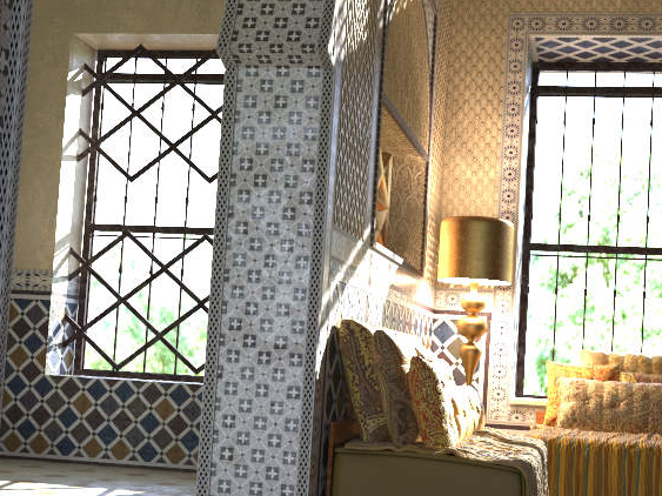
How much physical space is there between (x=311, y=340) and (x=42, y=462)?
669 cm

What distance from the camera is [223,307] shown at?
647cm

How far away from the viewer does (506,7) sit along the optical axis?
11.4m

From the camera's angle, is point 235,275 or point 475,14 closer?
point 235,275

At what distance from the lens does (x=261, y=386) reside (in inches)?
250

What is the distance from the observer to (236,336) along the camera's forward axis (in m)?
6.43

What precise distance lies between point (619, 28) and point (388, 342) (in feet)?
19.3

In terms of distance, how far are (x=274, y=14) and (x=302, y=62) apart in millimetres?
344

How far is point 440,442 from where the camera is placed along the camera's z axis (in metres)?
6.53

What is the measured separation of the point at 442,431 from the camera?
6.57m

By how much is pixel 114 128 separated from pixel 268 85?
21.5ft

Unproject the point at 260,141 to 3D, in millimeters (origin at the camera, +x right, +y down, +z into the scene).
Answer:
(-430, -654, 6543)

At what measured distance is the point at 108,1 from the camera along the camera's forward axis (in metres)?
12.6

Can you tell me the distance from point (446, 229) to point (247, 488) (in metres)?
4.57

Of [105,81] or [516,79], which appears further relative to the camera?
[105,81]

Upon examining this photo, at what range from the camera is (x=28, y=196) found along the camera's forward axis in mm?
12499

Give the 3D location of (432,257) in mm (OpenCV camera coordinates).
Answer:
(1060, 105, 10862)

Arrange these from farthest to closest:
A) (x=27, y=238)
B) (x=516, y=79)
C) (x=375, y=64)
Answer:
(x=27, y=238), (x=516, y=79), (x=375, y=64)

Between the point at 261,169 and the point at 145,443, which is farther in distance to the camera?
the point at 145,443

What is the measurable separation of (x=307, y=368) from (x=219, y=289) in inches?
29.2

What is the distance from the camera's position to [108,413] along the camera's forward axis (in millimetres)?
11933

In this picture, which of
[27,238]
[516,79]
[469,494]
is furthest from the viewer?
[27,238]

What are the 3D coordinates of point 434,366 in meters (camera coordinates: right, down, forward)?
(0.69, 0.79, 6.92)
